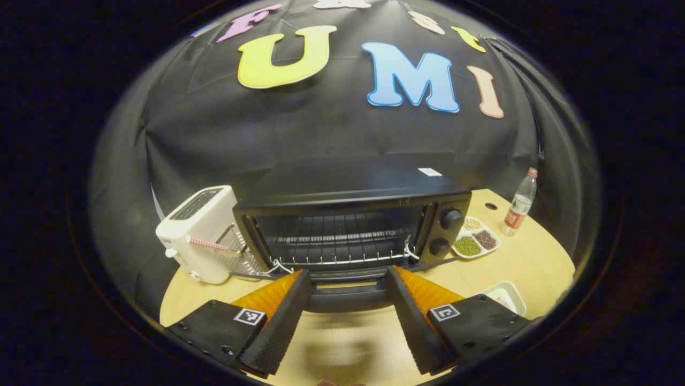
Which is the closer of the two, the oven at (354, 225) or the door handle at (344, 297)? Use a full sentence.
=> The oven at (354, 225) and the door handle at (344, 297) differ in depth, and the closer of them is the door handle.
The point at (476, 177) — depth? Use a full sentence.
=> The distance from the camera to the point at (476, 177) is 565 mm.
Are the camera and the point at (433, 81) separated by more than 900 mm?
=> Nope
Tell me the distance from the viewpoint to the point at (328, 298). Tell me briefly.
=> The camera depth at the point at (328, 298) is 130 mm.
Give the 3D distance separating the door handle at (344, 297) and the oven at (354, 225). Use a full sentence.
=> The direct distance between the door handle at (344, 297) and the oven at (354, 225) works out to 243 mm.
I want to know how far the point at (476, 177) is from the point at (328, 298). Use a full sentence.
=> The point at (476, 177) and the point at (328, 298) are 753 mm apart.
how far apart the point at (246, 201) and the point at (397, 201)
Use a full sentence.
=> From the point at (246, 201) to the point at (397, 201) it is 204 mm.
